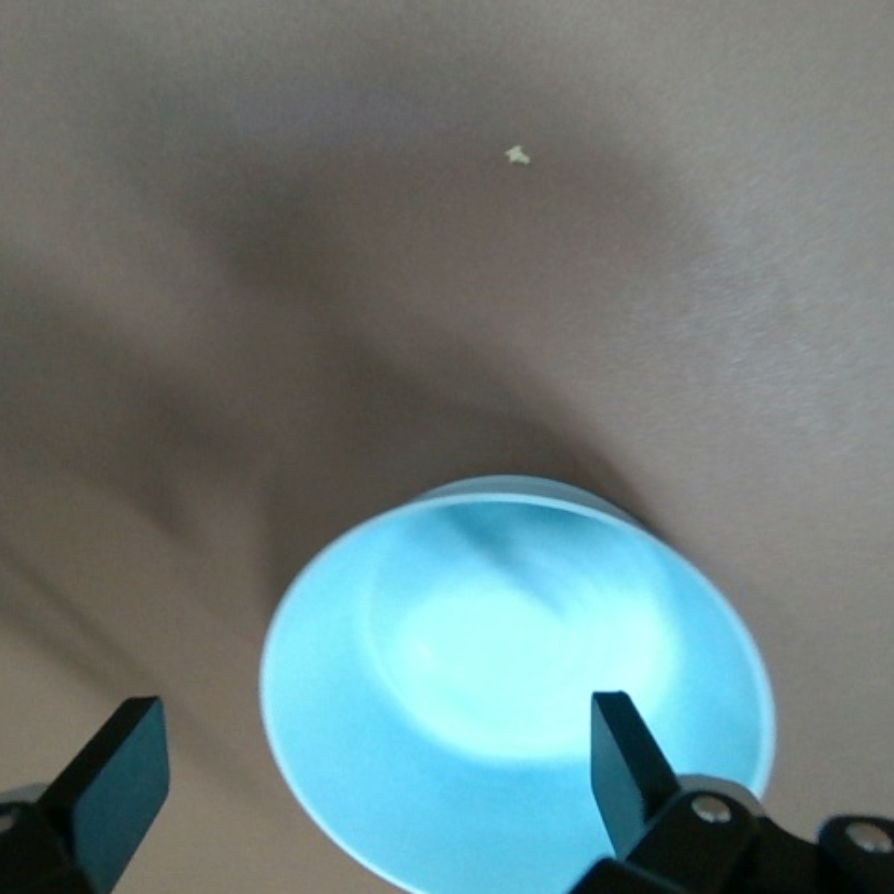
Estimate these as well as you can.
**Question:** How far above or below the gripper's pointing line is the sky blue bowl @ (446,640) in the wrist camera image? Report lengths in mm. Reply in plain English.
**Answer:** You need 1 mm up.

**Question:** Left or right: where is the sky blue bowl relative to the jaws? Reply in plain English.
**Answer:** Looks like right.

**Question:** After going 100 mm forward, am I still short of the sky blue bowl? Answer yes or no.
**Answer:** No

